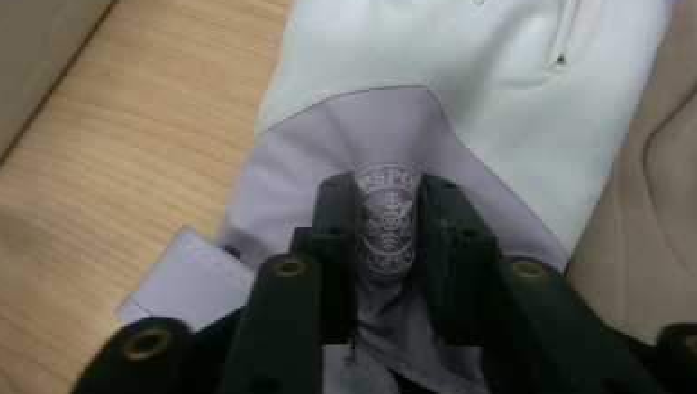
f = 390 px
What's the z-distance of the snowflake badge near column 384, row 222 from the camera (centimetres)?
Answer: Roughly 8.9 centimetres
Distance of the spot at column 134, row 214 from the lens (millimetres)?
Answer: Roughly 184 millimetres
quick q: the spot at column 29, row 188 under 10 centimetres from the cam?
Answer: No
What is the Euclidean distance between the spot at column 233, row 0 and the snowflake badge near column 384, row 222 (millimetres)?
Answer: Roughly 192 millimetres
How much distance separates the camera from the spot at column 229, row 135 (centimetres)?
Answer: Roughly 19.0 centimetres
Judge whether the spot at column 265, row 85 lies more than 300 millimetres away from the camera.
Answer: No
